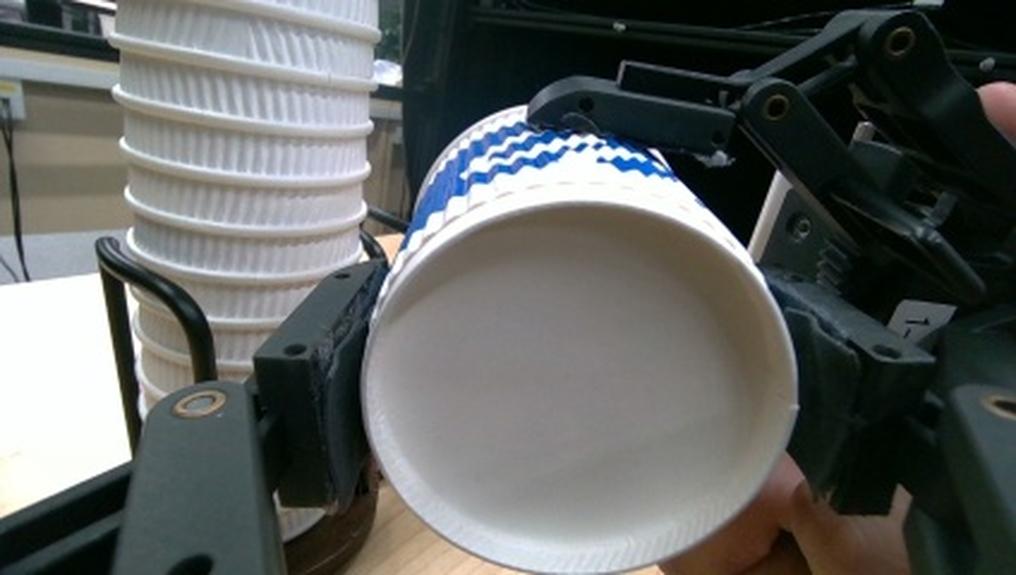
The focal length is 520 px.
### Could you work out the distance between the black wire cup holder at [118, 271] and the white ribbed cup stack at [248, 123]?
6.2 cm.

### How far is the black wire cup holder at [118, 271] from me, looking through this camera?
15.5 cm.

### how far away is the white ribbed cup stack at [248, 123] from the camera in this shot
14.4 cm.

